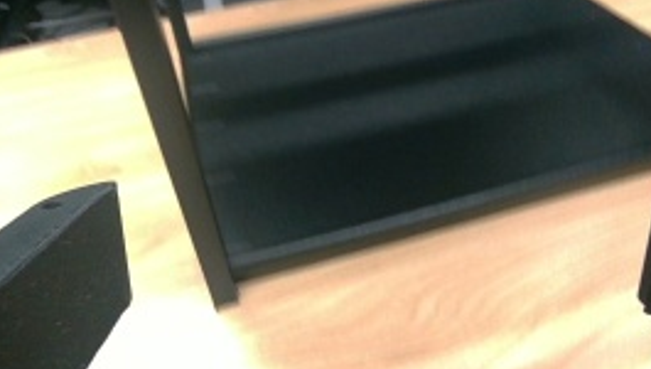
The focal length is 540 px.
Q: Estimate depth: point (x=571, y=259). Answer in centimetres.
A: 19.1 cm
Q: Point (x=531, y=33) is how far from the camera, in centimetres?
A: 29.3 cm
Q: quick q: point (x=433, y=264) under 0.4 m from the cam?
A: Yes
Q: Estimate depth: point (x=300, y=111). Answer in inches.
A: 10.0 in
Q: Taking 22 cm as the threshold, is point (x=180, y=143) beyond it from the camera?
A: No
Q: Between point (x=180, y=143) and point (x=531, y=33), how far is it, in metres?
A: 0.229 m
